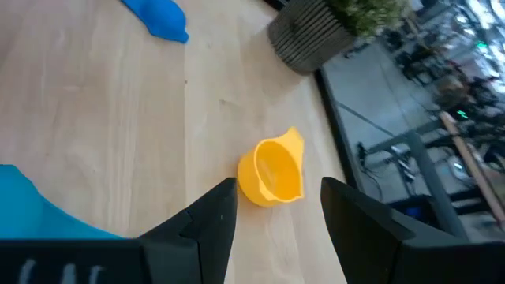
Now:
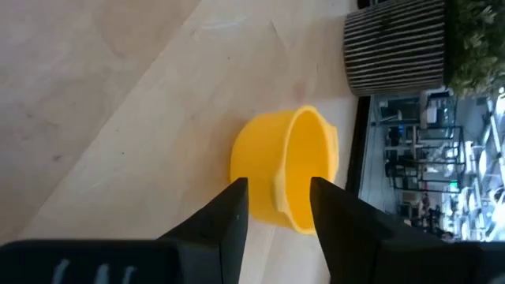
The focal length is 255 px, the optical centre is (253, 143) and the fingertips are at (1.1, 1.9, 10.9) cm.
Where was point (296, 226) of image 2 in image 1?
[282, 200]
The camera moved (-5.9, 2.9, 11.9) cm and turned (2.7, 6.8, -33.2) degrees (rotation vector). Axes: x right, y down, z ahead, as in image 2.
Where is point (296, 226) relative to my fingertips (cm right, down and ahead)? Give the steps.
Match in image 1: (282, 200)
Lens distortion: small
With the camera's turn undone = (282, 200) rotated by (-2.7, -6.8, 33.2) degrees = (214, 210)
Parallax in x = 214 - 296 = -82 px
Pixels from centre = 214 - 253 = -39 px
Depth = (focal length * move right - pixels from centre * move ahead) / parallax = (255 * (-5.9) - (-39) * 11.9) / (-82) = (-1504.5 - (-464.1)) / (-82) = -1040.4 / (-82) = 12.7 cm
Right of the camera = (x - centre x) * depth / focal length = (296 - 253) * 12.7 / 255 = 2.1 cm
Down from the camera = (y - centre y) * depth / focal length = (226 - 143) * 12.7 / 255 = 4.1 cm
Offset = (right, down, depth) - fingertips = (2.1, 4.1, 12.7) - (1.1, 1.9, 10.9) = (1.0, 2.2, 1.8) cm
Between the fingers? no
